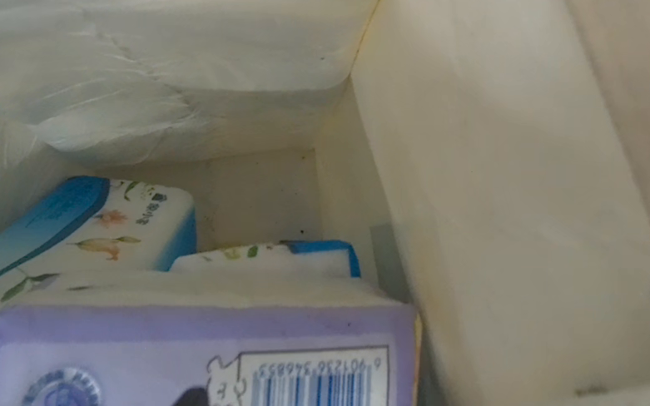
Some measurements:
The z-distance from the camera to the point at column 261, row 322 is 151 mm.
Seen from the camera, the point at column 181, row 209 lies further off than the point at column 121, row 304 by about 113 mm.
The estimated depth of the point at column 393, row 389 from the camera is 159 mm.
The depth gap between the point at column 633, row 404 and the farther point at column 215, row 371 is 81 mm.
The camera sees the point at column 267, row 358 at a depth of 152 mm.
